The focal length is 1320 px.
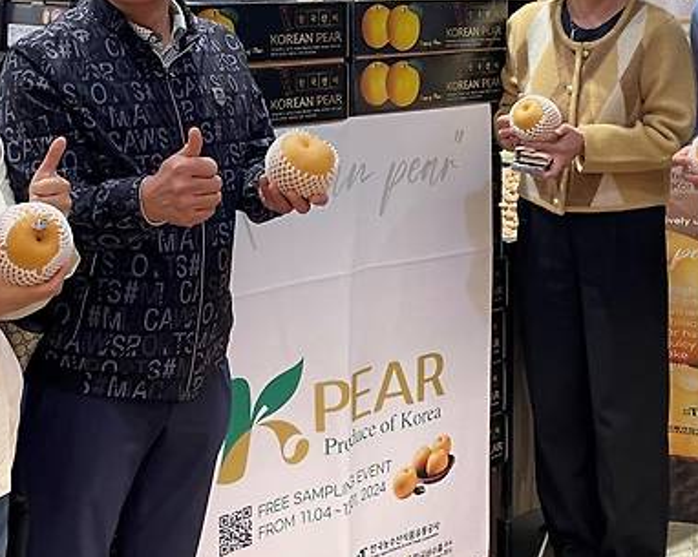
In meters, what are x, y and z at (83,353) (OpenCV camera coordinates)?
(-0.41, 0.12, 2.05)

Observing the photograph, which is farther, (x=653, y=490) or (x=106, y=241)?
(x=653, y=490)

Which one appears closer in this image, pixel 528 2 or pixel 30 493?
pixel 30 493

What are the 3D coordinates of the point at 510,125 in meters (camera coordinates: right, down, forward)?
(0.35, -0.33, 2.83)

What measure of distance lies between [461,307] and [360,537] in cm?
60

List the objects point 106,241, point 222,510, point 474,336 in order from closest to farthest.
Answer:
point 106,241 → point 222,510 → point 474,336

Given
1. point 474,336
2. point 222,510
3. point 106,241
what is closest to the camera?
point 106,241

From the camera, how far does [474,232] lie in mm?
3184

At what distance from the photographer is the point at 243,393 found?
8.92 feet

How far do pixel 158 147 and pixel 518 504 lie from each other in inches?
74.3

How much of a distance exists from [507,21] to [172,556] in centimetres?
161

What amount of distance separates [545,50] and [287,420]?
1044 millimetres

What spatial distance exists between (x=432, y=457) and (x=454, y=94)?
2.87 ft

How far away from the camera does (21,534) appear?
90.6 inches

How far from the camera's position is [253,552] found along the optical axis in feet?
9.20

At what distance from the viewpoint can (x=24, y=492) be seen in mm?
2216

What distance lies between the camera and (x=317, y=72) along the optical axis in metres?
2.76

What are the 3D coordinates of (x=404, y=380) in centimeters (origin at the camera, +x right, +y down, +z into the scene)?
(13, 24, 311)

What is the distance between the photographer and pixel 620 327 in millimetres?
3051

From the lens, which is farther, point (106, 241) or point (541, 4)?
point (541, 4)

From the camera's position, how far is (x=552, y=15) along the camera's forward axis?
306 cm

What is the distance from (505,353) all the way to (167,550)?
4.63 ft

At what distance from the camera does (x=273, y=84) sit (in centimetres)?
269
